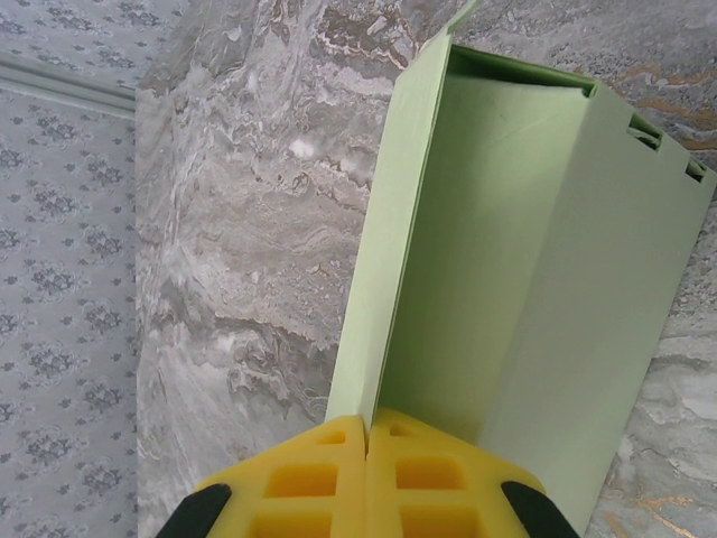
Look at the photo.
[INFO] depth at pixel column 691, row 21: 14.6 cm.
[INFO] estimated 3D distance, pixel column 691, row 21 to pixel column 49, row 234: 74.5 cm.
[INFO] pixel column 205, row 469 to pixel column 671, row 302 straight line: 44.0 cm.
